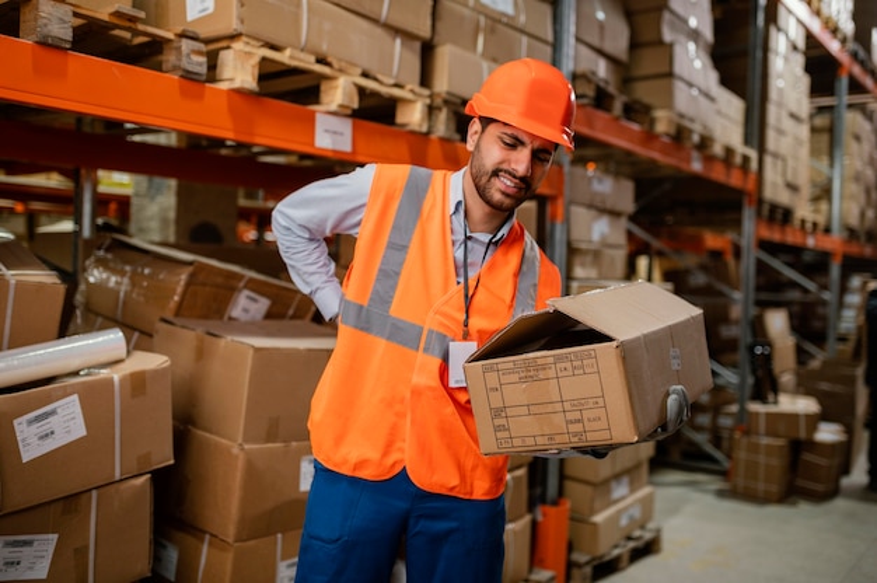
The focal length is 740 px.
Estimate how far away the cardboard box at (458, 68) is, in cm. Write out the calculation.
Endpoints: (429, 56), (485, 79)
True size ≈ 27.4 cm
Size in the image = √((485 − 429)² + (79 − 56)²) = 61 px
Distance from the camera = focal length × true size ÷ size in the image = 740 × 27.4 ÷ 61 = 332.4 cm
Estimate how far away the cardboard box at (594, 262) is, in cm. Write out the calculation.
Endpoints: (568, 261), (627, 263)
True size ≈ 36.5 cm
Size in the image = √((627 − 568)² + (263 − 261)²) = 59 px
Distance from the camera = focal length × true size ÷ size in the image = 740 × 36.5 ÷ 59 = 457.8 cm
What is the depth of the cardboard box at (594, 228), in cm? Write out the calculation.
Endpoints: (569, 225), (626, 225)
True size ≈ 35.6 cm
Size in the image = 626 − 569 = 57 px
Distance from the camera = focal length × true size ÷ size in the image = 740 × 35.6 ÷ 57 = 462.2 cm
